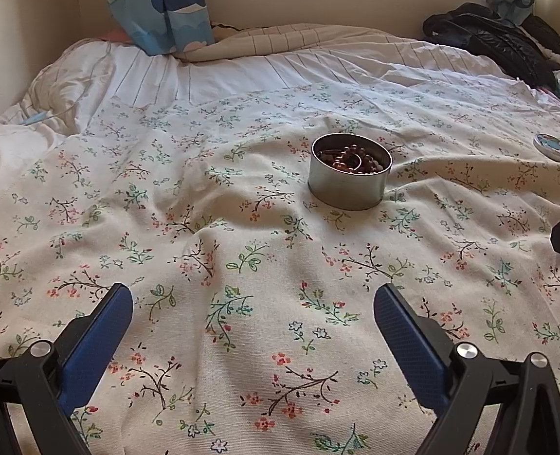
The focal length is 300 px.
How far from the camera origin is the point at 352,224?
1.028 feet

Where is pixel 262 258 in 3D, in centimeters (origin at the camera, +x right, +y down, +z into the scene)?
(-1.5, 2.6, 25.3)

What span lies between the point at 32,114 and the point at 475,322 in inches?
36.17

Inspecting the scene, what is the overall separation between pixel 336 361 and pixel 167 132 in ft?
1.490

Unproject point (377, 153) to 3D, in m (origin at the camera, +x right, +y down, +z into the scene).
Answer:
(0.128, -0.094, 0.366)

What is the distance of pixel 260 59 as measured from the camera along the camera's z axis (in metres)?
0.808

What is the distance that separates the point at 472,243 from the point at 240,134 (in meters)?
0.368

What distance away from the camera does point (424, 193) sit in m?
0.339

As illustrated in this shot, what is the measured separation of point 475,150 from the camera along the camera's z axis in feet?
1.260

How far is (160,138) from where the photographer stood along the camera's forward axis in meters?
0.451

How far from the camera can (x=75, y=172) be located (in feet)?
1.152

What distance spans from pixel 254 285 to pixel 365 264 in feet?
0.348

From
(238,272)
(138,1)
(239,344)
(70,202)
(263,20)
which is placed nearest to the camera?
(239,344)

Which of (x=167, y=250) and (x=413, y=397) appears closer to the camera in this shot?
(x=413, y=397)

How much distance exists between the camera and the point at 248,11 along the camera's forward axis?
933 millimetres

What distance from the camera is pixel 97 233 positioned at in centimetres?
27.4

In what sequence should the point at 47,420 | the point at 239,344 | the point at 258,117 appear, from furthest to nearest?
the point at 258,117 → the point at 239,344 → the point at 47,420

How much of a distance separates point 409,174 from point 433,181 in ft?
0.117

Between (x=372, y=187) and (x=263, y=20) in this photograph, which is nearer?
(x=372, y=187)

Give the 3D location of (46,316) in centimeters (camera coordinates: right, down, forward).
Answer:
(-18.3, 7.7, 17.9)

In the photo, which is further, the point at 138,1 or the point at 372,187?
the point at 138,1

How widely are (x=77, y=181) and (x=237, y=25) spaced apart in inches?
37.61

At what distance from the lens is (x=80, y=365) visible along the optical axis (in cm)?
6.4
